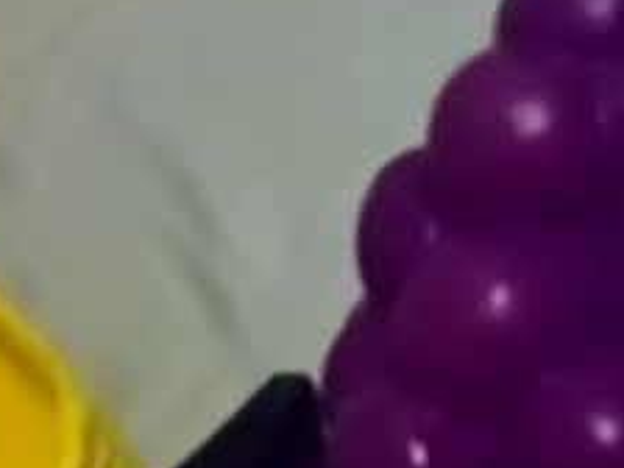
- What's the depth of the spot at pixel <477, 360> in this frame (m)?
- 0.11 m
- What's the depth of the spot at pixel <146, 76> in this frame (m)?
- 0.59 m
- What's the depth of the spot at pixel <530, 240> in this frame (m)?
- 0.11 m
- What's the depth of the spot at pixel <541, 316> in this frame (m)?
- 0.11 m
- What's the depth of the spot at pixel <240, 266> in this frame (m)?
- 0.53 m
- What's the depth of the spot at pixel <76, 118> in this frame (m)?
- 0.60 m
